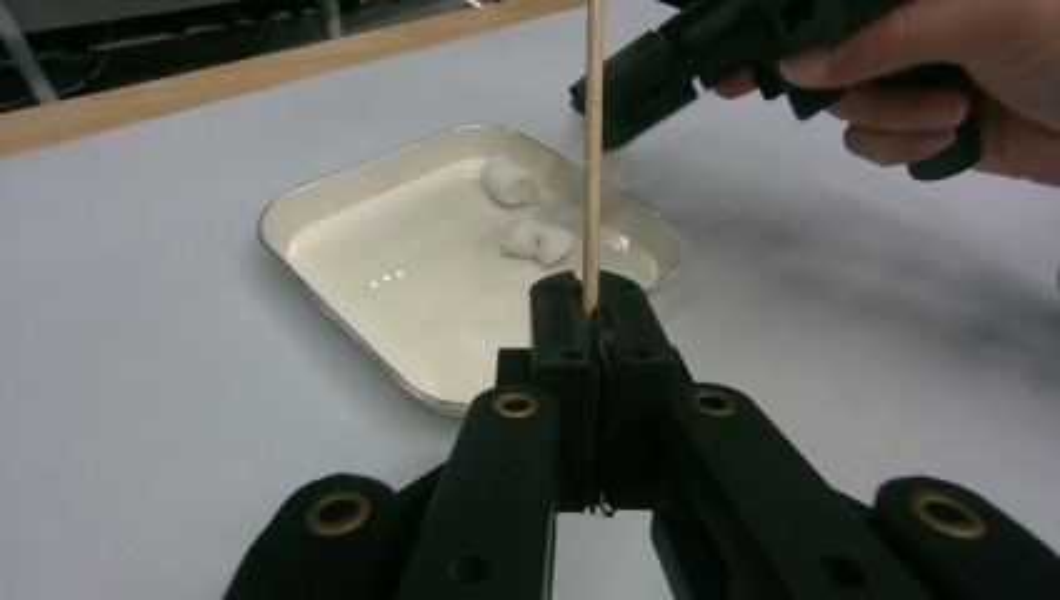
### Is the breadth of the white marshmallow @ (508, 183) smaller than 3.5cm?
yes

